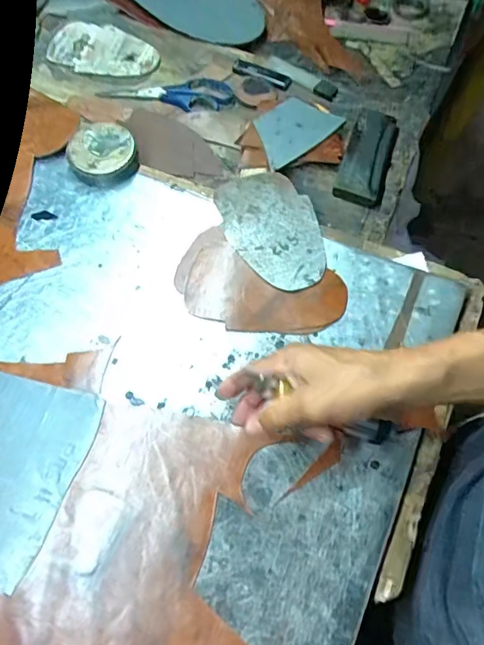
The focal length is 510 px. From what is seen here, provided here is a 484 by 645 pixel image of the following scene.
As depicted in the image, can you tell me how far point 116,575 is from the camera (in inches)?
15.67

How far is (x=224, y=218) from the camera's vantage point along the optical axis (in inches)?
21.88

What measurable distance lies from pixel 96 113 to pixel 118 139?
0.12 meters

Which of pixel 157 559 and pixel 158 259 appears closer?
pixel 157 559

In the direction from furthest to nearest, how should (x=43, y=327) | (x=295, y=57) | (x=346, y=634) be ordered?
1. (x=295, y=57)
2. (x=43, y=327)
3. (x=346, y=634)

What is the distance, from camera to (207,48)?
2.349ft

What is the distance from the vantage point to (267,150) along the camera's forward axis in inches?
23.75

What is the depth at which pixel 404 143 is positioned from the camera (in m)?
0.66

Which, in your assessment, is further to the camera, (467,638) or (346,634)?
(346,634)

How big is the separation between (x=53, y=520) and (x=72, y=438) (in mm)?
68

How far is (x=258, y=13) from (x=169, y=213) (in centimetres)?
40.9

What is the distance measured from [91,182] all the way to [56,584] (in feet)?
1.34

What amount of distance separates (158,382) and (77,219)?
21.4 centimetres

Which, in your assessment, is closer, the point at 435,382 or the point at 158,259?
the point at 435,382

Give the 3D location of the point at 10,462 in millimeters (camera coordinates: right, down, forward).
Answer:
(-200, 121, 436)

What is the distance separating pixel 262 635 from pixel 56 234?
0.43 m

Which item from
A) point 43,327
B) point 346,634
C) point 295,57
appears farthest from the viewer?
point 295,57

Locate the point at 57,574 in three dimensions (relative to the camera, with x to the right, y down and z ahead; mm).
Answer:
(-145, 198, 398)

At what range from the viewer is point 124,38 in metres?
0.71

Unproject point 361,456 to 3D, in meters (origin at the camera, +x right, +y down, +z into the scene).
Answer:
(0.103, 0.116, 0.439)

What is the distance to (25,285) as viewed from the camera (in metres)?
0.52

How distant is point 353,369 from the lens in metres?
0.36

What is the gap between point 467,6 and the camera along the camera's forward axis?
817mm
